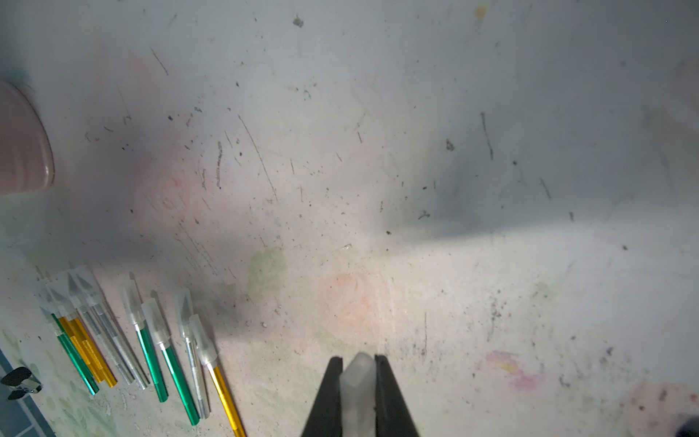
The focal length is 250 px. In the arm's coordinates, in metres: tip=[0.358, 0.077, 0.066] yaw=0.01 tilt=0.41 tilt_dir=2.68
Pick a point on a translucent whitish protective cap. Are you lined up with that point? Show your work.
Translucent whitish protective cap: at (357, 386)
Going straight down, the gripper lands at: (388, 292)
Offset right in the picture ≈ 0.006 m, after correcting for the viewing angle (in raw pixels, the point is left of the landing spot)
Offset up in the picture ≈ 0.009 m, after correcting for the viewing angle (in raw pixels, the point is below the landing spot)
Picture right, in the arm's axes = (cos(yaw), sin(yaw)) = (cos(0.01), sin(0.01)) = (1.000, 0.010)
Picture up, in the arm's axes = (-sin(yaw), cos(yaw)) = (-0.010, 1.000)
Move = offset right × picture right + offset up × picture up = 0.006 × (1.000, 0.010) + 0.009 × (-0.010, 1.000) = (0.006, 0.009) m
New position = tip + move = (0.358, 0.077) + (0.006, 0.009) = (0.364, 0.086) m
Distance to move = √(0.006² + 0.009²) = 0.011 m
Lined up (within 0.02 m)? 0.011 < 0.02, so yes
